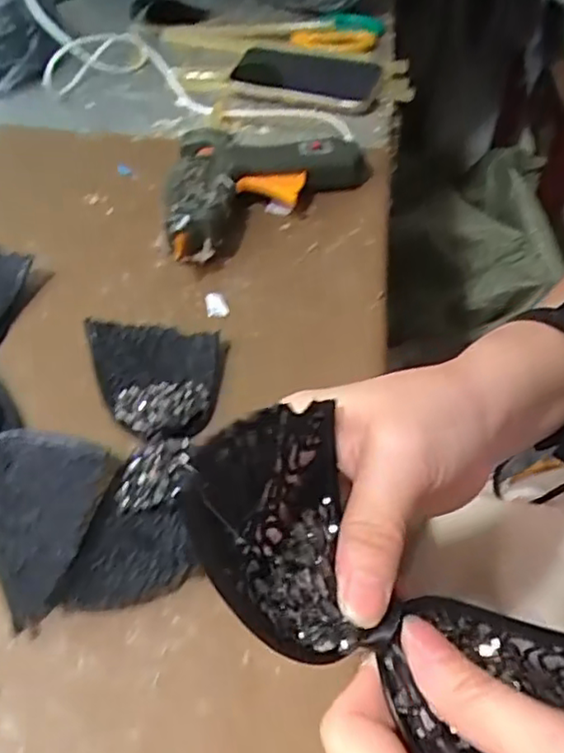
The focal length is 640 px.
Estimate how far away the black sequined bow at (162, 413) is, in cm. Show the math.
Opposite edges: (157, 325), (128, 607)
True size ~ 17.1 cm
Size in pixels = sqrt((157 - 128)**2 + (607 - 325)**2) = 283 px
Distance from the camera = focal length * true size / size in pixels = 640 * 17.1 / 283 = 38.7 cm
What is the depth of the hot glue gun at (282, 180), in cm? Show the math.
Opposite edges: (167, 244), (361, 147)
True size ~ 17.8 cm
Size in pixels = sqrt((361 - 167)**2 + (244 - 147)**2) = 217 px
Distance from the camera = focal length * true size / size in pixels = 640 * 17.8 / 217 = 52.5 cm
